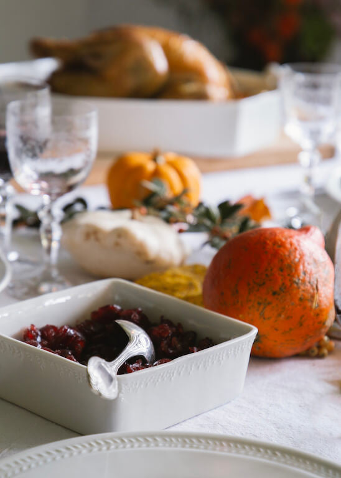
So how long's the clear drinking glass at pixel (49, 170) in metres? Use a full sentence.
Measured along its longest side, the clear drinking glass at pixel (49, 170) is about 0.173 metres.

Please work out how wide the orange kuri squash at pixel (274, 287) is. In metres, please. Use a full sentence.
The orange kuri squash at pixel (274, 287) is roughly 0.099 metres across.

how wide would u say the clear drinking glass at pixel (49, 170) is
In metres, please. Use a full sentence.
The estimated width of the clear drinking glass at pixel (49, 170) is 0.068 metres.

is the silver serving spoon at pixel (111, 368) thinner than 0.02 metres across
No

